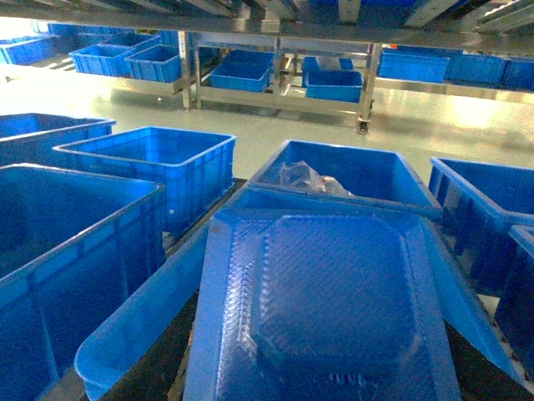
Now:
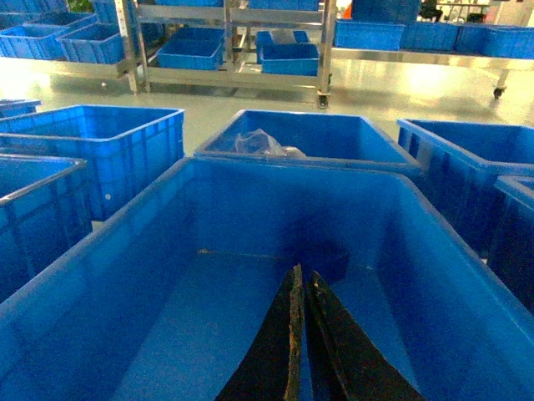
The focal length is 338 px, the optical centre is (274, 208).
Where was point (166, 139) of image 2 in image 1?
[220, 162]
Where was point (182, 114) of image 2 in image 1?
[234, 141]
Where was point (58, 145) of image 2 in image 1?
[138, 167]
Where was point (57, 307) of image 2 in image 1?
[161, 300]
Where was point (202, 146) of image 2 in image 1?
[255, 177]
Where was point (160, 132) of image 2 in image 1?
[216, 157]
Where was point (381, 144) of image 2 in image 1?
[411, 185]
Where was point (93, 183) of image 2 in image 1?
[161, 200]
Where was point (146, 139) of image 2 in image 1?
[204, 164]
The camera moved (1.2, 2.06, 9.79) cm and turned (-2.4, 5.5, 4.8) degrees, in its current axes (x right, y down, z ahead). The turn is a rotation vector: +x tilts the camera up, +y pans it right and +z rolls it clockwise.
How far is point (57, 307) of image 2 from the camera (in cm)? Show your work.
Same point in image 1: (161, 300)
Lens distortion: small
Corrected for the turn = (161, 300) rotated by (2.4, -5.5, -4.8) degrees = (133, 299)
Disparity in x = 133 - 57 = 76 px
Pixels from centre = 133 - 274 = -141 px
Depth = (focal length · move right - pixels from centre · move ahead) / disparity = (338 · 1.2 - (-141) · 9.79) / 76 = (405.6 - (-1380.39)) / 76 = 1785.99 / 76 = 23.5 cm
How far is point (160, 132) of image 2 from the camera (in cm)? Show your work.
Same point in image 1: (216, 157)
Lens distortion: small
Corrected for the turn = (216, 157) rotated by (2.4, -5.5, -4.8) degrees = (177, 148)
Disparity in x = 177 - 160 = 17 px
Pixels from centre = 177 - 274 = -97 px
Depth = (focal length · move right - pixels from centre · move ahead) / disparity = (338 · 1.2 - (-97) · 9.79) / 17 = (405.6 - (-949.63)) / 17 = 1355.23 / 17 = 79.7 cm
